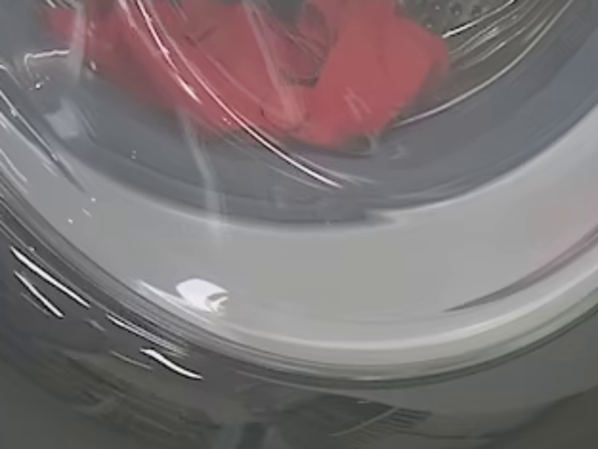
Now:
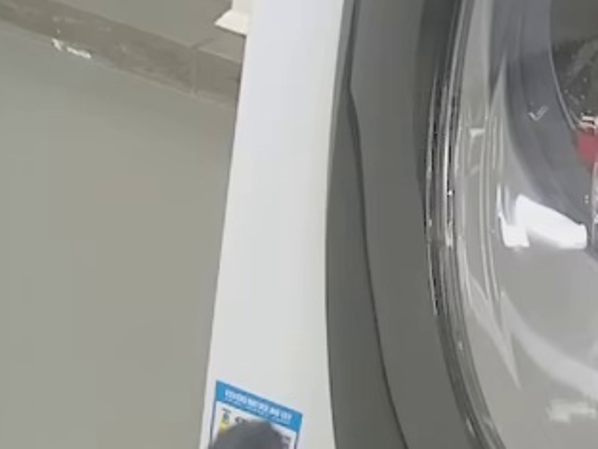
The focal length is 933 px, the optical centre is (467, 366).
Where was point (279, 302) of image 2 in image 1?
out of view
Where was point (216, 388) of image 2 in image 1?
out of view
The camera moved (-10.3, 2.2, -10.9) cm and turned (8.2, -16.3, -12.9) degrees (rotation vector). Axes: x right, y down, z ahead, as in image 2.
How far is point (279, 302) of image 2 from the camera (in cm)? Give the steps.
Same point in image 1: out of view, so can't triangulate
Depth ≈ 61.6 cm
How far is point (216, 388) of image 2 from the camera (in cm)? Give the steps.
Same point in image 1: out of view, so can't triangulate
Depth ≈ 66.6 cm
